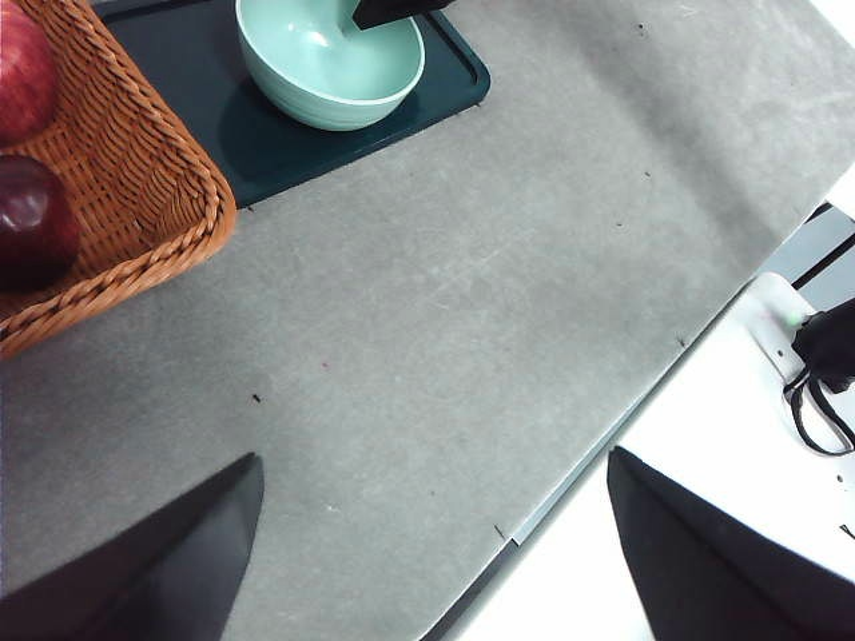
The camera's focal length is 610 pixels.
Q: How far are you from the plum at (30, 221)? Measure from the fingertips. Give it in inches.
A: 9.7 inches
